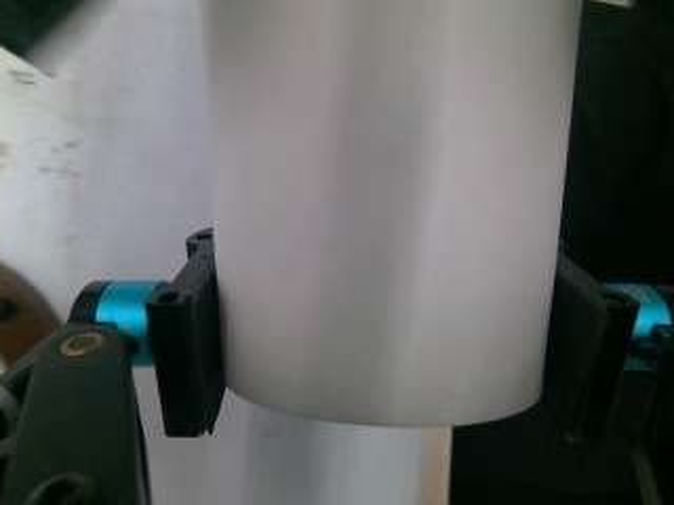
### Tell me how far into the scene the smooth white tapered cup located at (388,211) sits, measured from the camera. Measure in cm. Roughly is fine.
6 centimeters

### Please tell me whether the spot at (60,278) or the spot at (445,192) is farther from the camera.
the spot at (60,278)

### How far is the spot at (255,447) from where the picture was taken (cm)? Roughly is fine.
18 centimeters

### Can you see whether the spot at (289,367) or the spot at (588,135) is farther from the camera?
the spot at (588,135)

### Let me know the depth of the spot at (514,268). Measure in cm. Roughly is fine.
7 centimeters

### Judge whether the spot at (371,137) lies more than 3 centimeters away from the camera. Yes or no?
yes

